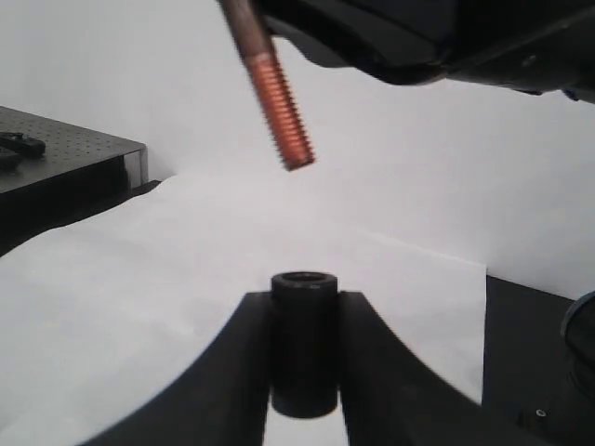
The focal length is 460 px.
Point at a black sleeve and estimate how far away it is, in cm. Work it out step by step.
Position in the image: (305, 358)
Opposite edges: (304, 271), (306, 418)
Size in the image = √((306 - 304)² + (418 - 271)²) = 147 px
True size ≈ 3.4 cm
Depth = focal length × true size / size in the image = 460 × 3.4 / 147 = 10.6 cm
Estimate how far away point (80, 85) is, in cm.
87.5
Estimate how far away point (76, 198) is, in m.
0.751
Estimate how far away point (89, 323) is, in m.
0.488
